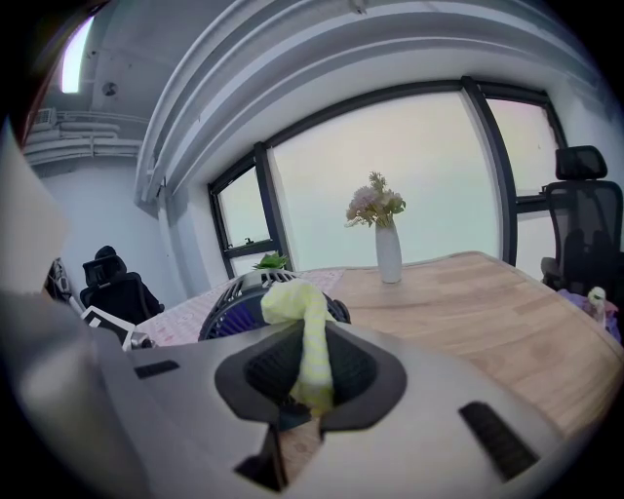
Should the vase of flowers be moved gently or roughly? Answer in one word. Gently
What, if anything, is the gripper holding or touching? The gripper appears to be holding a pale yellow cloth.
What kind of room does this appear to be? It looks like an office-like room with a wooden table, black mesh chairs and large windows.
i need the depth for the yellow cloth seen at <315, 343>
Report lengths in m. 0.09
